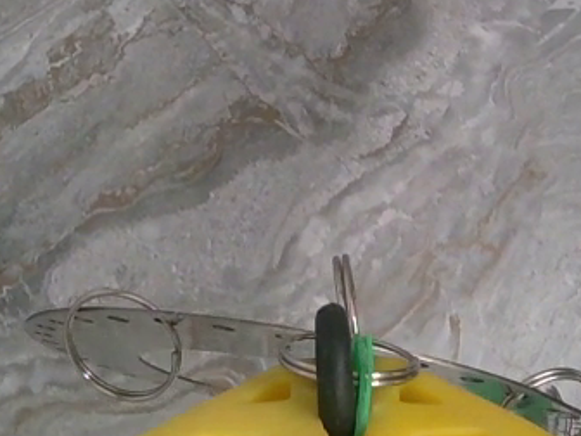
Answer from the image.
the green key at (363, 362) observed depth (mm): 83
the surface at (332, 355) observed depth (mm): 78
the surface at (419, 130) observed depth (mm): 398
